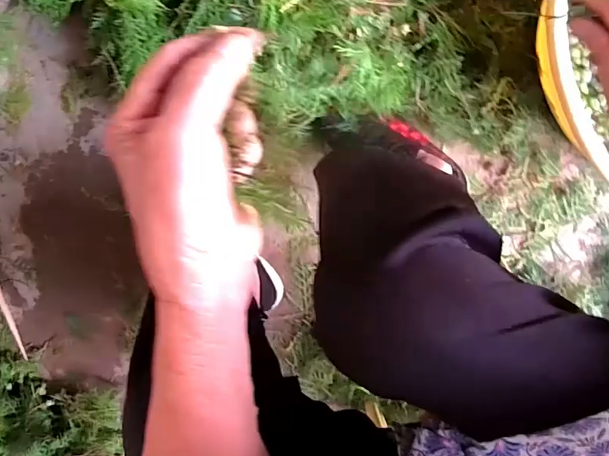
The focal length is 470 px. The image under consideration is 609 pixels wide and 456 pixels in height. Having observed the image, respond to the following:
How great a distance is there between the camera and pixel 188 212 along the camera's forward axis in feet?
0.619

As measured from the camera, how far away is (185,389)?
0.208 m

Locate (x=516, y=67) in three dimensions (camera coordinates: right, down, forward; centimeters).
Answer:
(28.6, -23.0, 58.5)

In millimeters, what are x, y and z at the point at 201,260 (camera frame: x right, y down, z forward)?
(-43, 13, 196)

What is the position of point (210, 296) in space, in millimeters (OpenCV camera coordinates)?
(-41, 29, 201)

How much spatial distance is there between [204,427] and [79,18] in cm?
68.3

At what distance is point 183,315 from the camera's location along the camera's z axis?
198 millimetres

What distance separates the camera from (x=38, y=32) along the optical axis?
26.32 inches

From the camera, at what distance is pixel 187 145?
184mm

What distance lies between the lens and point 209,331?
205 mm

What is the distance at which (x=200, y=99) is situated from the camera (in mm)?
185

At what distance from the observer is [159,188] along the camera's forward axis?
185 mm

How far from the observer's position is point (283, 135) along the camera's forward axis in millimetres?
606
